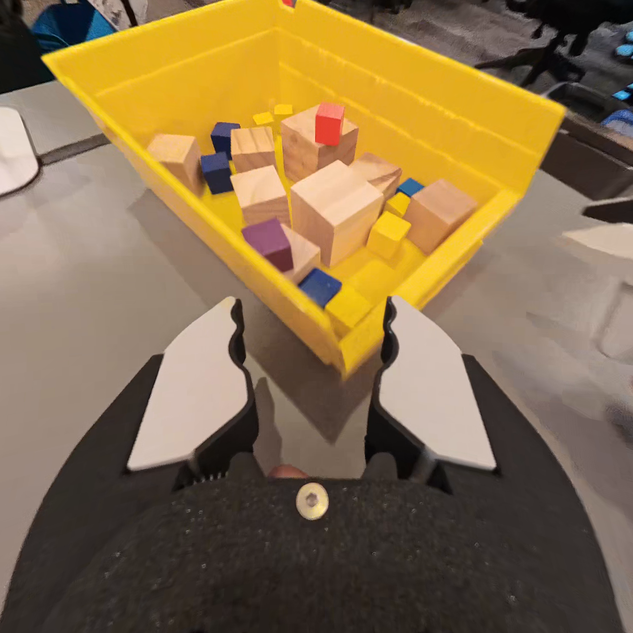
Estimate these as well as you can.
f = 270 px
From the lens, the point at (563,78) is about 1429 mm away.
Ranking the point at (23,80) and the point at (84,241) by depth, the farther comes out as the point at (23,80).
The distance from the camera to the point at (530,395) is 189 mm.
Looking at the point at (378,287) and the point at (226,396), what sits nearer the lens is the point at (226,396).
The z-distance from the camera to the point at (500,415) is 69 mm.
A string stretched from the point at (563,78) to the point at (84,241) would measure 2293 mm.
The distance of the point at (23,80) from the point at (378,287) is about 1521 mm.
